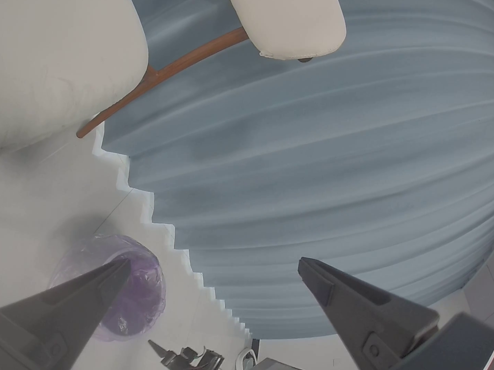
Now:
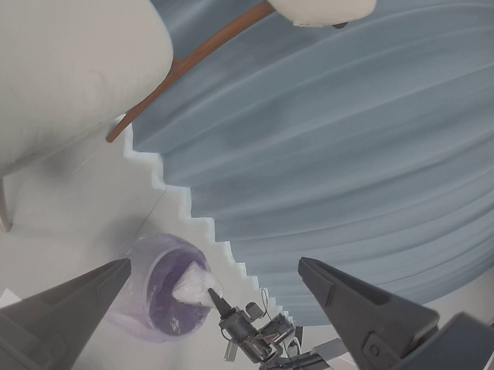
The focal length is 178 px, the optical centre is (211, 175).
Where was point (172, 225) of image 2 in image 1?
[131, 228]
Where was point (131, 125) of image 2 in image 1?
[103, 124]
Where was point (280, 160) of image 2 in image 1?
[241, 176]
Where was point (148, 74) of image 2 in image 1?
[116, 84]
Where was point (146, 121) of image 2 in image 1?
[118, 122]
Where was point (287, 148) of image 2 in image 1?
[249, 166]
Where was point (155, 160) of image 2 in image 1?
[122, 161]
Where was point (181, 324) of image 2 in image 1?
[128, 324]
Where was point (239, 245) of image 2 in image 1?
[197, 255]
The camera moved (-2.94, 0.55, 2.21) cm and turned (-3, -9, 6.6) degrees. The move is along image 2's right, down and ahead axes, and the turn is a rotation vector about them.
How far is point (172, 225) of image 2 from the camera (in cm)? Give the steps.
Match in image 1: (131, 228)
Lens distortion: too large to triangulate
Depth ≈ 71.0 cm
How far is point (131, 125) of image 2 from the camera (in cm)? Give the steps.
Match in image 1: (103, 124)
Lens distortion: too large to triangulate
Depth ≈ 65.4 cm
